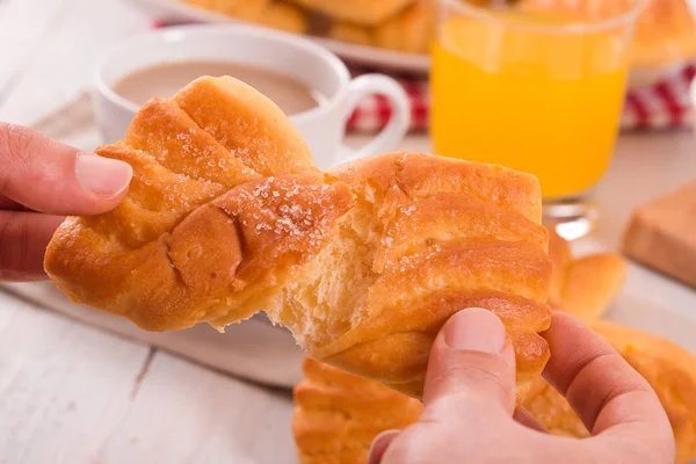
Check: the white coffee cup located at <268, 57> nearer than 40 cm to camera?
Answer:
No.
Check: the orange juice located at <528, 99> nearer than 30 cm to camera?
Answer:
No.
Check: the spot at pixel <237, 247> nearer than 20 cm to camera?
Answer:
No.
Check: the spot at pixel <502, 282> nearer than 20 cm to camera?
Answer:
No.
Check: the spot at pixel <585, 34> nearer than 39 cm to camera?
Answer:
No.
